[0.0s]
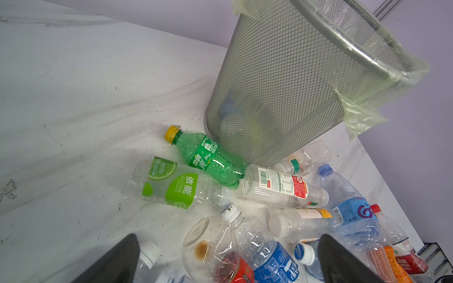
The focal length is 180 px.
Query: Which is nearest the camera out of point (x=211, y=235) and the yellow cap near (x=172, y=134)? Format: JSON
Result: {"estimate": "point (x=211, y=235)"}
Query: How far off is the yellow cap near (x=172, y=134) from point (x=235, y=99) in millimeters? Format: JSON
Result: {"estimate_mm": 126}
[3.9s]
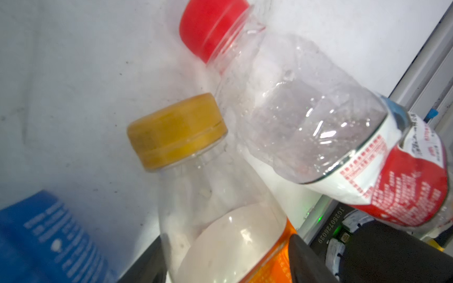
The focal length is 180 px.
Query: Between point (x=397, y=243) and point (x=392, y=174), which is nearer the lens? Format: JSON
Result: {"estimate": "point (x=392, y=174)"}
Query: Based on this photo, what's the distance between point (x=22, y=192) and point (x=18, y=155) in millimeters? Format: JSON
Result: {"estimate_mm": 17}
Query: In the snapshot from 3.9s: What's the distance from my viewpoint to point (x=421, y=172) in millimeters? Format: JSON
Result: {"estimate_mm": 86}
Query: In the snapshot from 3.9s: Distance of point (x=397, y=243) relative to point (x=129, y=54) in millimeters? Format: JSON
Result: {"estimate_mm": 197}
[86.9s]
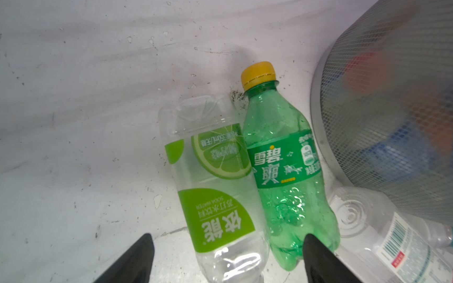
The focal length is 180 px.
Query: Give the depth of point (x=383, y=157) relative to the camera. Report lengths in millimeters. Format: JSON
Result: {"estimate_mm": 144}
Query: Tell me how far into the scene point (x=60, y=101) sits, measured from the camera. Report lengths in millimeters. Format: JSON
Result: {"estimate_mm": 154}
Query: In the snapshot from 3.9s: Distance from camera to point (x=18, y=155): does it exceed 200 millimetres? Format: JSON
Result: {"estimate": false}
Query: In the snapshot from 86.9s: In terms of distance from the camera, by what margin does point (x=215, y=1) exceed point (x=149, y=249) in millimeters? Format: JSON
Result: {"estimate_mm": 101}
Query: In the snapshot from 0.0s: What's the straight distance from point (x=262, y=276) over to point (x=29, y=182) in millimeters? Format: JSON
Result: {"estimate_mm": 349}
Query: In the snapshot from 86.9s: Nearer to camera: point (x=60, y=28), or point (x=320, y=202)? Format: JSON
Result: {"estimate": "point (x=320, y=202)"}
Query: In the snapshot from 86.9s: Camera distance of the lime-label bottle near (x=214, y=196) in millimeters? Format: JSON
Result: {"estimate_mm": 118}
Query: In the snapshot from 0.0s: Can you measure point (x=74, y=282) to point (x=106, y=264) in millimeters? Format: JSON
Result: {"estimate_mm": 10}
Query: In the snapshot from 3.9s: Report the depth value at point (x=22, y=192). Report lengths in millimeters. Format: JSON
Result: {"estimate_mm": 91}
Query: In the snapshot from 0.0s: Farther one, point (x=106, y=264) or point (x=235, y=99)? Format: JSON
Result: {"estimate": "point (x=235, y=99)"}
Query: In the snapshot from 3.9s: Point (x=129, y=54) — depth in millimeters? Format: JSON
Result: {"estimate_mm": 94}
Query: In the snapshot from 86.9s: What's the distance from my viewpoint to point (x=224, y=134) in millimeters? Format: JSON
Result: {"estimate_mm": 124}
